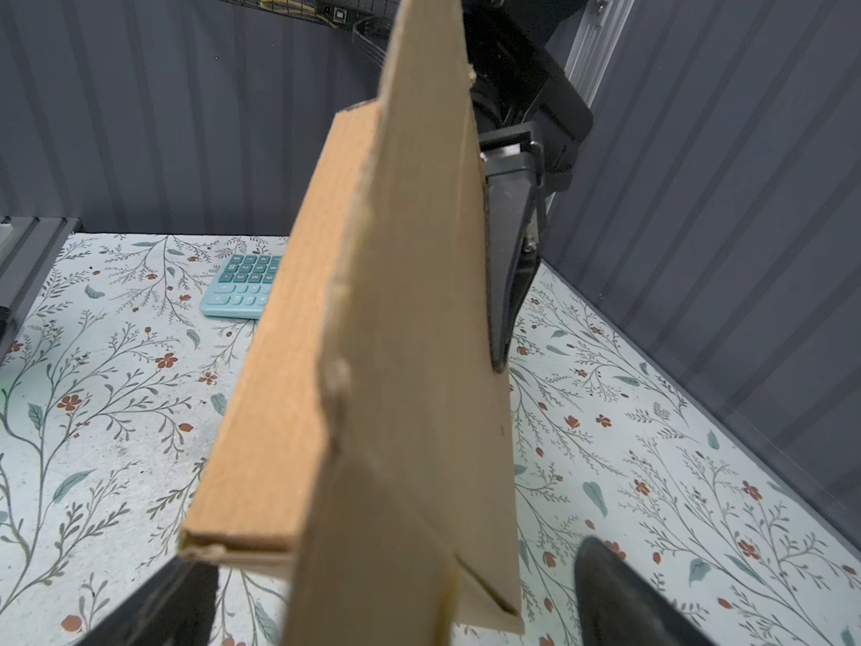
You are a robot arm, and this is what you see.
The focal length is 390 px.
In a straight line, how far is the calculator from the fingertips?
409 millimetres

